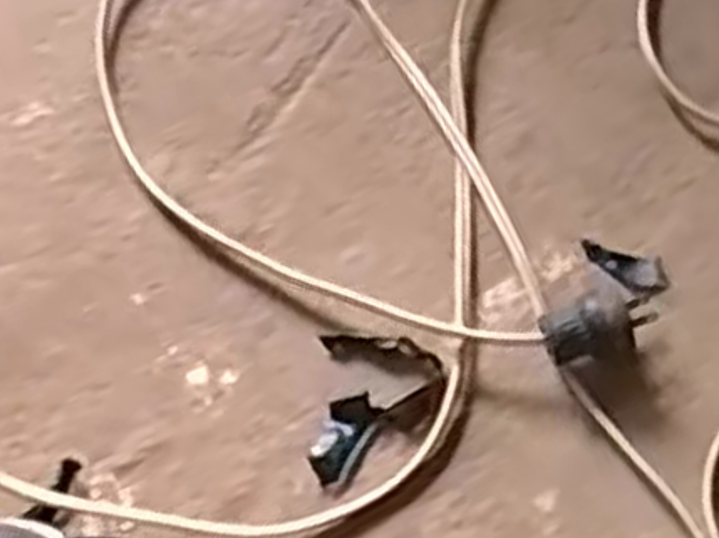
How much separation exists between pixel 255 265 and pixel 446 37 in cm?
16.8

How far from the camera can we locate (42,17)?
2.488 feet

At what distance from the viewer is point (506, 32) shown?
27.90 inches

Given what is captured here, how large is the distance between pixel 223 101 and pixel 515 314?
20.8cm

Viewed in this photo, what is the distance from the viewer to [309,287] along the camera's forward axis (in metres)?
0.681

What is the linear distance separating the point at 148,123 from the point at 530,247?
0.228 metres

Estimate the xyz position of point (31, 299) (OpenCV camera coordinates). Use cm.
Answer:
(-17.2, 1.5, 69.9)

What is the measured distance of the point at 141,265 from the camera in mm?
698

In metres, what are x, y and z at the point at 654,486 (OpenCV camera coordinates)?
(0.142, 0.105, 0.611)

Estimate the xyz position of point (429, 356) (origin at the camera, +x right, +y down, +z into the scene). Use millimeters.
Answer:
(36, 44, 649)

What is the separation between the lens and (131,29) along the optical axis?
0.747m

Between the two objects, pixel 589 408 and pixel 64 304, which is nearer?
pixel 589 408

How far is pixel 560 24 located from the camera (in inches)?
27.87

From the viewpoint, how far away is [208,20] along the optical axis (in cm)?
74.7

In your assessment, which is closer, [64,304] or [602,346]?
[602,346]

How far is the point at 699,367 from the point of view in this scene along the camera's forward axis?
2.069 feet

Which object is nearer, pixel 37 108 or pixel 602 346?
pixel 602 346

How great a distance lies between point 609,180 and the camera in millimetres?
670

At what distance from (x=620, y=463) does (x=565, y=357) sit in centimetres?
5.8

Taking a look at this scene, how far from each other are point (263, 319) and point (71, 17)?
0.219 m

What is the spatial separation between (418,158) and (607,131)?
0.104 m
